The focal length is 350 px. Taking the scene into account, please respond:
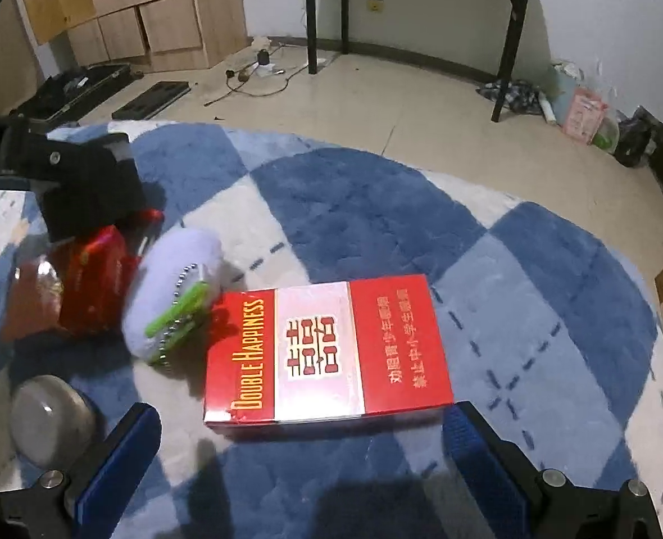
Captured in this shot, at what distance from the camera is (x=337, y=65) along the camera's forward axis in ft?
4.614

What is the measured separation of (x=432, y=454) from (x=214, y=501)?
9.9 cm

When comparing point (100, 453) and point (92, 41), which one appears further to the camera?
point (92, 41)

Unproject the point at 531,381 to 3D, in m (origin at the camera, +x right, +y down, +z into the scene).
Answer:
(0.099, 0.051, 0.143)

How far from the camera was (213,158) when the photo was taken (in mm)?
242

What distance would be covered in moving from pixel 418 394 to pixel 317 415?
0.131 feet

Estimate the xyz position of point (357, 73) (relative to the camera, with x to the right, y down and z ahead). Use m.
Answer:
(0.128, -0.868, 1.355)

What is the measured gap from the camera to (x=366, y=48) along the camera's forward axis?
149.7 cm

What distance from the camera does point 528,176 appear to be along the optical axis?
1.005m

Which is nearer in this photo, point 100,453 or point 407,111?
point 100,453

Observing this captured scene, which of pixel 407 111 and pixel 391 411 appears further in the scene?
pixel 407 111

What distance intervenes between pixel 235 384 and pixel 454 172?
998mm

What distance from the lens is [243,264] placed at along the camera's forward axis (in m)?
0.186

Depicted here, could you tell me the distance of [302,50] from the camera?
1507 millimetres

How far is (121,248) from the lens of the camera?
16.7 cm

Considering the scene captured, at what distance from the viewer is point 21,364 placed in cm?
15.4

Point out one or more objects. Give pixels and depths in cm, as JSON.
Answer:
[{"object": "brownish packet", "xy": [33, 304], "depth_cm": 14.7}, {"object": "grey round lid", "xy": [46, 422], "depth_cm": 11.6}, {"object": "dark red box", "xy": [100, 280], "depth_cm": 15.3}, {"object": "red Double Happiness carton", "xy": [328, 351], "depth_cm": 13.6}, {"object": "pale plush pouch", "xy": [168, 298], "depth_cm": 14.0}, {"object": "blanket", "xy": [353, 213], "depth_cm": 20.3}]

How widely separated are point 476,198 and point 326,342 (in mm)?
148
